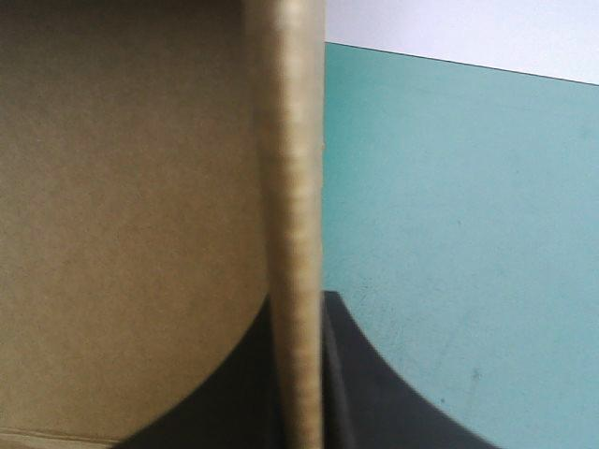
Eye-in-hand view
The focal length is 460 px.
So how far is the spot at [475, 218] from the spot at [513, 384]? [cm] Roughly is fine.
16 cm
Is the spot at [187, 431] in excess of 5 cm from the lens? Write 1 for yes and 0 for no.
1
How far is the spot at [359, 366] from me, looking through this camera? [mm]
84 mm
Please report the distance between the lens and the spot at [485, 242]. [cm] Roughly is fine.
46 cm
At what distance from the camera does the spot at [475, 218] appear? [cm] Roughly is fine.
48 cm
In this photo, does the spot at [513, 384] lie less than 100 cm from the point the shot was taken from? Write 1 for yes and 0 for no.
1
